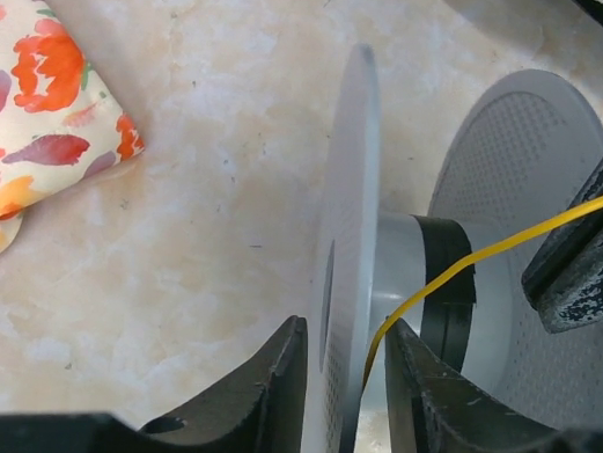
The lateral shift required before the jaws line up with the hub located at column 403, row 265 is 0.8 inches to the right.
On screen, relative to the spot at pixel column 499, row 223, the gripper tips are lower.
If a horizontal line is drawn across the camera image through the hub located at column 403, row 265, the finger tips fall below it.
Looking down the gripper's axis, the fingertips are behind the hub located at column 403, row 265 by 1.3 inches.
